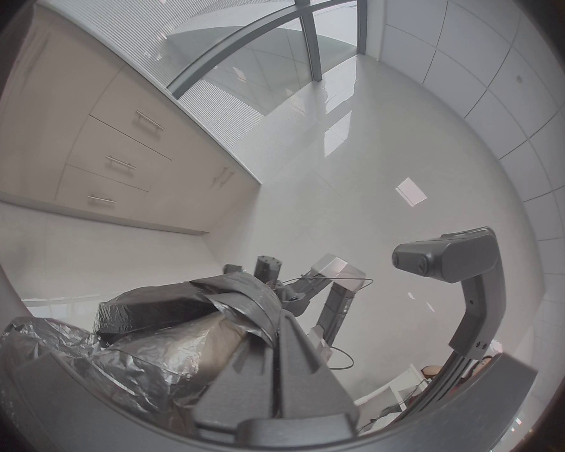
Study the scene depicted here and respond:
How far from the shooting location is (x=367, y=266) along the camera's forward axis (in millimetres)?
1141

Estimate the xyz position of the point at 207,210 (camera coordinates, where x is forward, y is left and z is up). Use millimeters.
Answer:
(1220, 594, 123)

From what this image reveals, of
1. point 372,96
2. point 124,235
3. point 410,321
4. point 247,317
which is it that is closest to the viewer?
point 247,317

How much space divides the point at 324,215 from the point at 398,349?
4.280ft

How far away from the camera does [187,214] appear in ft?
3.570

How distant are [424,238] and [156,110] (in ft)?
5.801

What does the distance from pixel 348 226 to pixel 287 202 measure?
0.520 meters

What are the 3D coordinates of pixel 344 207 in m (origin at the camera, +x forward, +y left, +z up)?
(1.235, -0.487, 0.147)

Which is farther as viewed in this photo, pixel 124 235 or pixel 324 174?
pixel 324 174

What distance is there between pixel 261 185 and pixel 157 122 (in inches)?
38.75

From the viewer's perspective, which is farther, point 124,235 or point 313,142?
point 313,142

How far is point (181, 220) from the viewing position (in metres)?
1.089

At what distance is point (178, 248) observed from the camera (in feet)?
3.667

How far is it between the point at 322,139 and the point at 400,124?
0.771m

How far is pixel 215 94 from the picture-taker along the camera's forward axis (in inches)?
38.12

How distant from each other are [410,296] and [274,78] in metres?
2.192

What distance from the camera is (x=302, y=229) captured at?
4.238 ft

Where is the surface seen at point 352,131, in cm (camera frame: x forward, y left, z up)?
(128.7, -63.6, 84.4)

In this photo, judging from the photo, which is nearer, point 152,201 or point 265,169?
point 152,201

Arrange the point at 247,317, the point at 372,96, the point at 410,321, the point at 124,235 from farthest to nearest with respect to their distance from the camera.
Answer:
the point at 372,96
the point at 410,321
the point at 124,235
the point at 247,317

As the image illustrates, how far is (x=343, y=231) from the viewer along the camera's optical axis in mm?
1217

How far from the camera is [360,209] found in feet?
3.943

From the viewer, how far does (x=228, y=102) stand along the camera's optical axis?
1103mm
